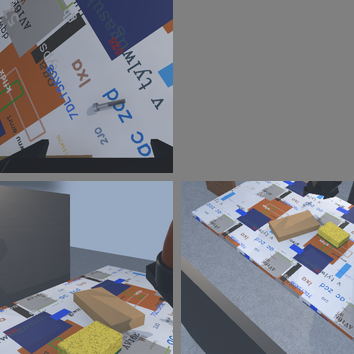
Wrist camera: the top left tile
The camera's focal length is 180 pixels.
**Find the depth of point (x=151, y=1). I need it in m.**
0.22m

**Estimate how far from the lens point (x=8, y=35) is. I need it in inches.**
12in

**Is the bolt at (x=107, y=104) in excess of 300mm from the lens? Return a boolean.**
false

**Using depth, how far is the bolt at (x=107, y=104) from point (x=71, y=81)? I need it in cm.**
7cm

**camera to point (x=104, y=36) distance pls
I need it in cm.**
24cm

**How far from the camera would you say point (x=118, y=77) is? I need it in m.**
0.23m

